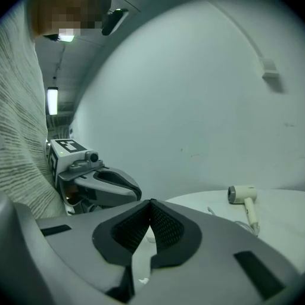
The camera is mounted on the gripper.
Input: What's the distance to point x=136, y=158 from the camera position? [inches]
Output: 28.2 in
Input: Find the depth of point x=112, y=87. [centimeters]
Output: 72.6 cm
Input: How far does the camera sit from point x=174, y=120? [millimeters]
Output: 486 mm
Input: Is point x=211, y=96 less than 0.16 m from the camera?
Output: no
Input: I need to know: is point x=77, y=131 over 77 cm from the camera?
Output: yes
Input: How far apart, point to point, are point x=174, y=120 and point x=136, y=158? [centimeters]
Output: 41.2 cm
